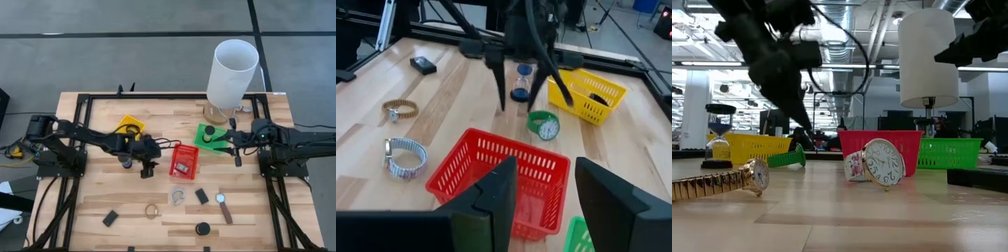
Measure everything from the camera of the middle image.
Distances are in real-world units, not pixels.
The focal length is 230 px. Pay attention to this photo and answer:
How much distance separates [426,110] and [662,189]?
0.437 metres

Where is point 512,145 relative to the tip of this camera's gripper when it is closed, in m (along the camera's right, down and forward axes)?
(-0.008, 0.008, 0.215)

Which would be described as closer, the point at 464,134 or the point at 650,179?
the point at 464,134

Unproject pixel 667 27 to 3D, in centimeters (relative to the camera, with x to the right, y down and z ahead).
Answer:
(281.5, -170.6, 366.8)

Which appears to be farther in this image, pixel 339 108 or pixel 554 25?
pixel 339 108

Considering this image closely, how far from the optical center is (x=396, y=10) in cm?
64.2

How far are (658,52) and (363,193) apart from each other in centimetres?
412.9

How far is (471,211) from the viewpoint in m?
0.059

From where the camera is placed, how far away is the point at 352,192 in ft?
1.005

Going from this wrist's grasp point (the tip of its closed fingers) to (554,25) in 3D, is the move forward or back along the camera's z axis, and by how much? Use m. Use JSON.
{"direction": "forward", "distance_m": 0.172}

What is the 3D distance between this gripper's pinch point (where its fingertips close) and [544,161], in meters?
0.221

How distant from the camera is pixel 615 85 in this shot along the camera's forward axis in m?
0.484

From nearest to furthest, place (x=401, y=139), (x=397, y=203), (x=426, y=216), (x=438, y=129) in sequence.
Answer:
(x=426, y=216), (x=397, y=203), (x=401, y=139), (x=438, y=129)

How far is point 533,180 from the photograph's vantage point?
338mm

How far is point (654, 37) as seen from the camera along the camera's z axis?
385.2 centimetres

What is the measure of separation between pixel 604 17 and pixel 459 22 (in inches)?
179.06

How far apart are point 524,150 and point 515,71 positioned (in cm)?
33.4

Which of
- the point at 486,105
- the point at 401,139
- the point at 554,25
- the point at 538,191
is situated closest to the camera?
the point at 554,25

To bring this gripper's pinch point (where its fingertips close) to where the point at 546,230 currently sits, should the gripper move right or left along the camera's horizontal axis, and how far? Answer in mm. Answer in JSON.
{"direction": "right", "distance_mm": 22}

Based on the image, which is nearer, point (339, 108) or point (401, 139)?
point (401, 139)

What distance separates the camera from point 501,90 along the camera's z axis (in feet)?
1.148

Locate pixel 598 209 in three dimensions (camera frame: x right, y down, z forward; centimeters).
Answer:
(3.3, 2.9, 7.6)

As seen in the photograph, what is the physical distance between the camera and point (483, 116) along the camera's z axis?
1.470ft

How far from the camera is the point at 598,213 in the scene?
76mm

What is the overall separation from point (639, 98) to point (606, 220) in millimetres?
594

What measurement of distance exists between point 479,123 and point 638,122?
13.79 inches

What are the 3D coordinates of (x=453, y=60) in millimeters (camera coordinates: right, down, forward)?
(-129, -171, 613)
